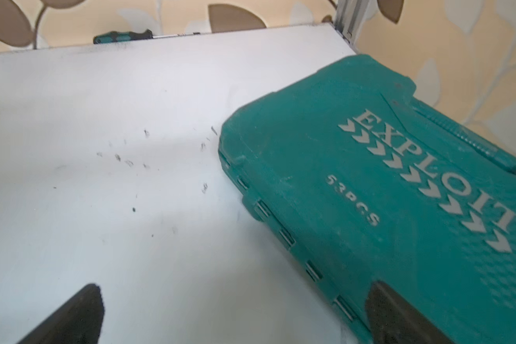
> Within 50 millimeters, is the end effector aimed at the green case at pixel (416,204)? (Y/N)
N
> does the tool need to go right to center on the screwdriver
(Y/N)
N
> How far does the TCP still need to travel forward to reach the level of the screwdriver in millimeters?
370 millimeters
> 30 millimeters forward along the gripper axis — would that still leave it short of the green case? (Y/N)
Y
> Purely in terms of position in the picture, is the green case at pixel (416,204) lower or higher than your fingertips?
higher
